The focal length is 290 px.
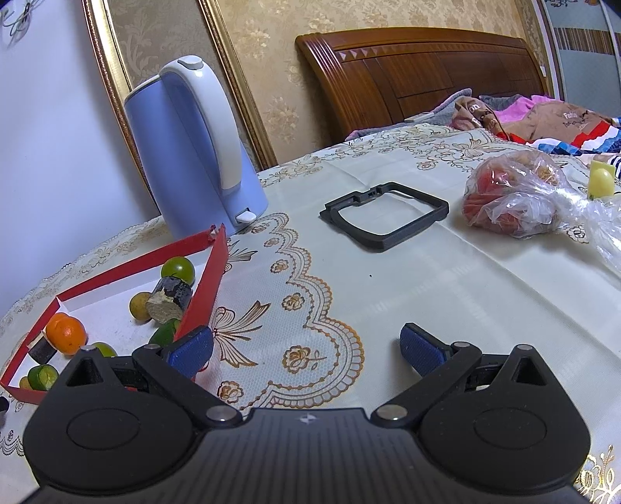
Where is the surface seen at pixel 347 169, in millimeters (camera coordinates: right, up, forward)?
(64, 138, 437)

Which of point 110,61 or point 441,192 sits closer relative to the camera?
point 441,192

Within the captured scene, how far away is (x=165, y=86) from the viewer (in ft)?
0.877

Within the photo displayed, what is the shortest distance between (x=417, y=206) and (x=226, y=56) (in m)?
0.819

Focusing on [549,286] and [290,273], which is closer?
[549,286]

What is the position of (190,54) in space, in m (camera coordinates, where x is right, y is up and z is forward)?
(-0.360, 0.635, 0.687)

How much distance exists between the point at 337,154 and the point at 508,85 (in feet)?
4.834

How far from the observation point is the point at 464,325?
0.148 meters

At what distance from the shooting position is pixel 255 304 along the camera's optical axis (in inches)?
8.95

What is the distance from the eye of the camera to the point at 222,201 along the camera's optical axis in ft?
1.118

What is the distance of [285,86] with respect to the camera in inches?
34.88

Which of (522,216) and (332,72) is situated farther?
(332,72)

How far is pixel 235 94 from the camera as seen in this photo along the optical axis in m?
0.788

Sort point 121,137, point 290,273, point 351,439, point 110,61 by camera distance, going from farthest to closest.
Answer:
point 121,137 > point 110,61 > point 290,273 > point 351,439

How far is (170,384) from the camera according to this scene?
65 millimetres

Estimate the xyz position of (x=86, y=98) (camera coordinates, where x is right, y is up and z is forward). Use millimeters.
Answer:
(-744, 540, 655)

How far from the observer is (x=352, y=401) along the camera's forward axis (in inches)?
5.28

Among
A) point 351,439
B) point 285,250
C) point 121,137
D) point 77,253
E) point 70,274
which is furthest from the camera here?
point 77,253

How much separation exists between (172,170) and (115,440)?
331 mm

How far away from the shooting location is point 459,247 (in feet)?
0.671

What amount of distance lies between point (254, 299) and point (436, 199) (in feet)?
0.626

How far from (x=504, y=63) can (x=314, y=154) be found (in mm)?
1542

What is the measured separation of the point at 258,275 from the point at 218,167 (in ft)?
0.424
